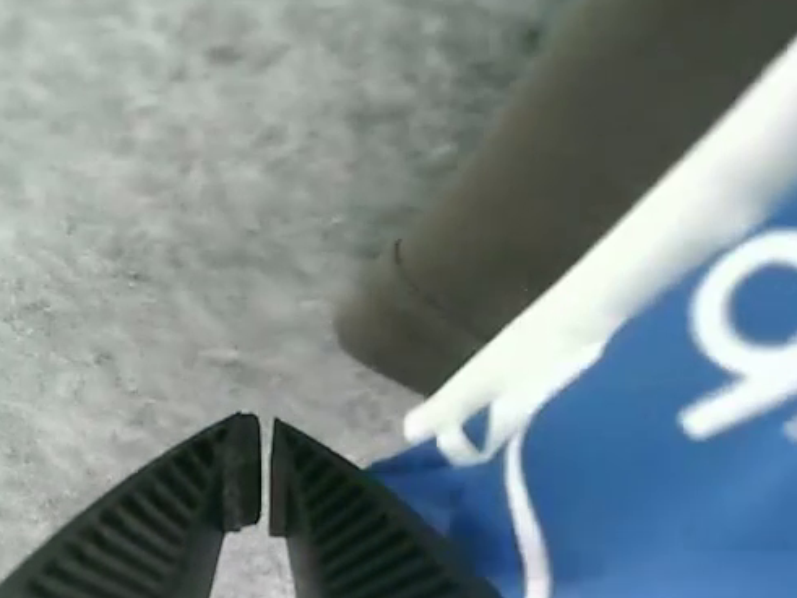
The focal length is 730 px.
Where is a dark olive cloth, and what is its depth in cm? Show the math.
Pixel: (585, 171)
Endpoints: (521, 85), (640, 196)
Size in the image = √((640 − 521)² + (196 − 85)²) = 163 px
Real size ≈ 2.1 cm
Depth = focal length × real size ÷ size in the image = 730 × 2.1 ÷ 163 = 9.4 cm
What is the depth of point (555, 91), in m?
0.09
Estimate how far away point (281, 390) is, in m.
0.15
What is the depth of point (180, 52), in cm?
11.5
